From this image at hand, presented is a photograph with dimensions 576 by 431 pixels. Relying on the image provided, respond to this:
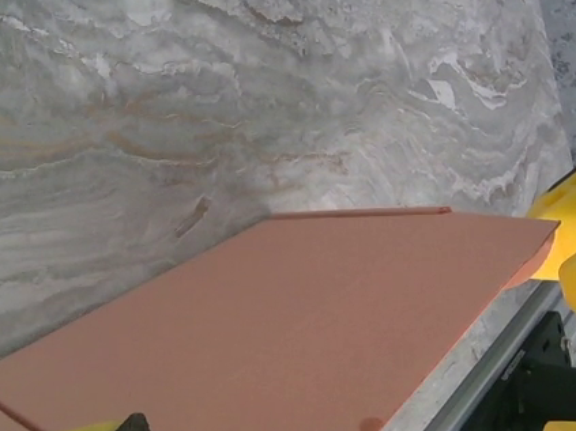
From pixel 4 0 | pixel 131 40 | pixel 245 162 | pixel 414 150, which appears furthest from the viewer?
pixel 414 150

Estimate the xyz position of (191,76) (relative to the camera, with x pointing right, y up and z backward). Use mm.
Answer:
(-43, 63, -252)

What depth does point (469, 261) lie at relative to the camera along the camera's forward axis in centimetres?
15.9

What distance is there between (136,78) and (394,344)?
6.52 inches

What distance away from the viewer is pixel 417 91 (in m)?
0.37

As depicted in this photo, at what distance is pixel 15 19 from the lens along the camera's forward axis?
8.07 inches

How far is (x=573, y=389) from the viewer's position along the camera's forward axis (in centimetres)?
38.1

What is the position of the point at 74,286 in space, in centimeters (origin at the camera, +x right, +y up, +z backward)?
(-8.1, -2.7, -20.8)

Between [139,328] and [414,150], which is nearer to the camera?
[139,328]

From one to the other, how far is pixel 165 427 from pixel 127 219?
0.401 feet

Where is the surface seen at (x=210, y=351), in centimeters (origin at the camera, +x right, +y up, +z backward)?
(-2.1, -3.8, -14.8)

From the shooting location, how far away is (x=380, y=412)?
104mm

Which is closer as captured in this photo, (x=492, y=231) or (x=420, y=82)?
(x=492, y=231)

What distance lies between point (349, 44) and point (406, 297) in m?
0.22

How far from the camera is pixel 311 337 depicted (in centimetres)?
13.9

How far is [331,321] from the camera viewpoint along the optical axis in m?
0.14

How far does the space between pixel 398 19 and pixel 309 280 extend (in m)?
0.25

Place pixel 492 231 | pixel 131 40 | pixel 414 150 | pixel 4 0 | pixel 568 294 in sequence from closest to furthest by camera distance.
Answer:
pixel 568 294 < pixel 492 231 < pixel 4 0 < pixel 131 40 < pixel 414 150

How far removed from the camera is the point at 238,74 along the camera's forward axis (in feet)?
0.89

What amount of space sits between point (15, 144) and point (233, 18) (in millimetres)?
123

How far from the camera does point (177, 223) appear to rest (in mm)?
240

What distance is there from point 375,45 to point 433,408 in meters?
0.25
